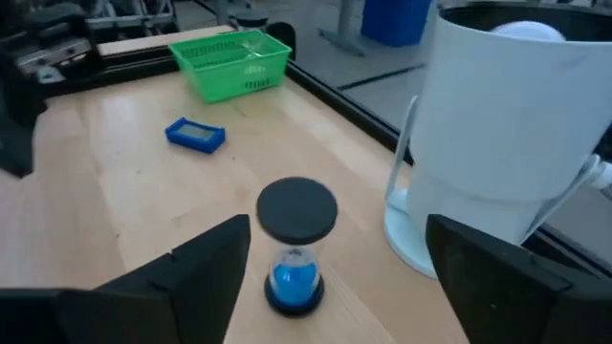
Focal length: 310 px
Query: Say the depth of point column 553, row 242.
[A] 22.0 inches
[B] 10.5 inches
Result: B
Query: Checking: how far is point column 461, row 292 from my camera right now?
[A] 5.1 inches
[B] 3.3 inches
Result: B
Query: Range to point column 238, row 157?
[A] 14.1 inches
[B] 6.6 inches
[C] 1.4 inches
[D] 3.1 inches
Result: A
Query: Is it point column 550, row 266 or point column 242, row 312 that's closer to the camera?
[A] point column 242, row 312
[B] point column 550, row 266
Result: B
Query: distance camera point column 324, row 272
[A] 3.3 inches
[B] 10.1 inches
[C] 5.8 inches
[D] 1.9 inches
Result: B
